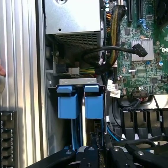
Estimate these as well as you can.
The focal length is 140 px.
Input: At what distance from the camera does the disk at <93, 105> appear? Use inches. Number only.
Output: 6.4
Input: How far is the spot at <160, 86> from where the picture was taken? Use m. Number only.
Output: 0.283
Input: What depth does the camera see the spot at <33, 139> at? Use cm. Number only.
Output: 33.8
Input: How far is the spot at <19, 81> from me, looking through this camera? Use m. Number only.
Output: 0.344
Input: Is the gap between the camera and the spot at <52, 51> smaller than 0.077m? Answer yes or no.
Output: no
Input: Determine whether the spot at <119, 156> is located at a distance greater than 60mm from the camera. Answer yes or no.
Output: yes
